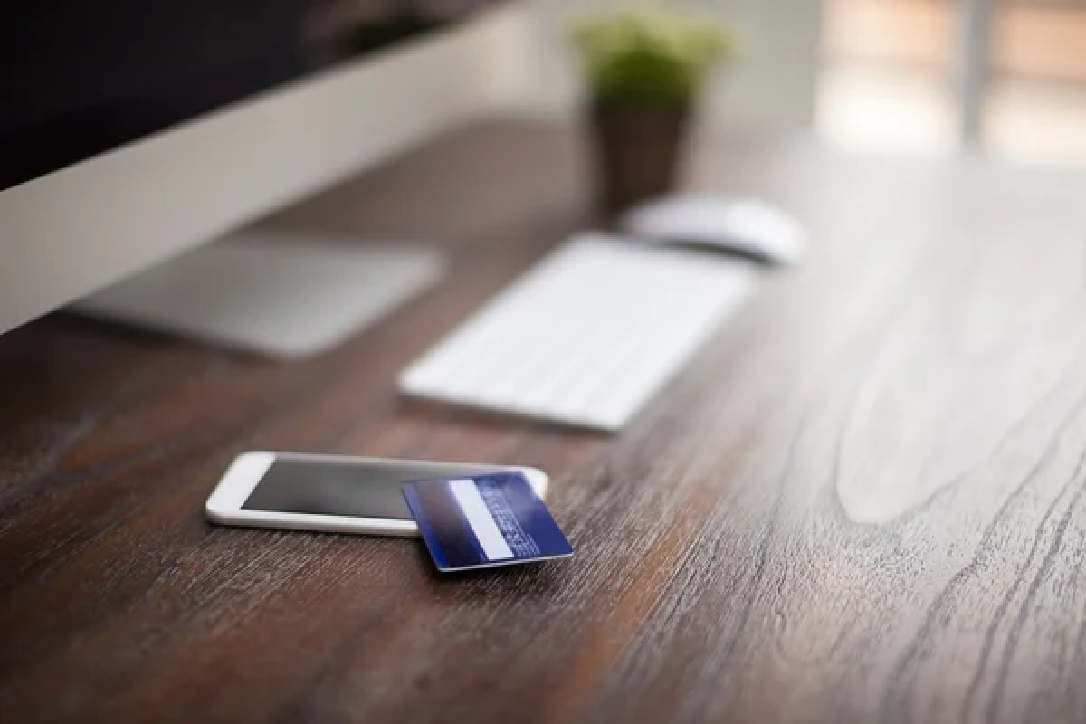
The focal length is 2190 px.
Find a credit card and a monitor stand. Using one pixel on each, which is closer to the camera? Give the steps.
Credit card: at (484, 522), depth ~ 98.8 cm
Monitor stand: at (270, 292), depth ~ 125.7 cm
Compare the depths: 98.8 < 125.7
Answer: credit card
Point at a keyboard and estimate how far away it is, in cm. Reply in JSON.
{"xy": [585, 332], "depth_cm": 119.7}
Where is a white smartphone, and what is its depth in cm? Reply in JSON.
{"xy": [332, 493], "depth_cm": 101.7}
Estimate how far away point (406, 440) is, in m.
1.085
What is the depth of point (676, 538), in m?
0.995
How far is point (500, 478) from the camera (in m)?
1.026
